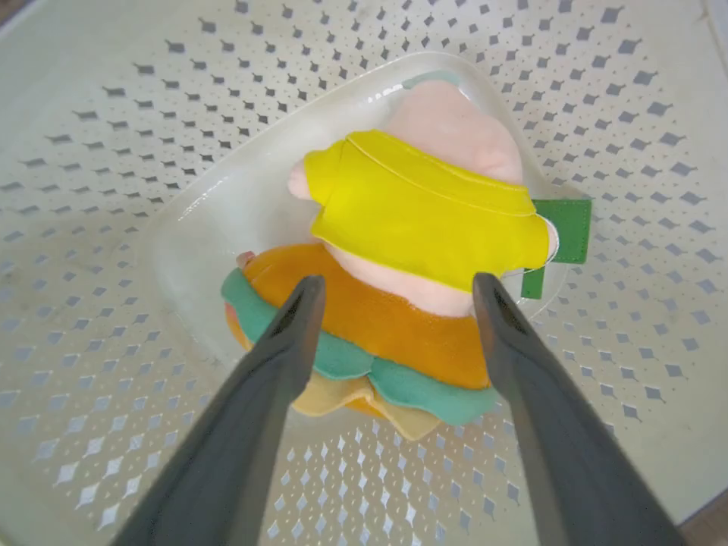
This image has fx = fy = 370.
Which one's further back, the plush laundry at (419, 220) or the point at (139, 34)?
the plush laundry at (419, 220)

Is the basket at (77, 190) at a shallower depth than the point at (197, 197)?
yes

Please verify whether the lens is less than 110 mm from the point at (309, 79).
no

From the camera's point of view, which is nearer: the point at (82, 105) or the point at (322, 438)?
the point at (82, 105)

Depth of the point at (382, 272) from the viewer (mm)? Roughly is fine.
161 mm

How far does the camera sit from the point at (607, 401) (mm)? Roughly is fine.
162 mm

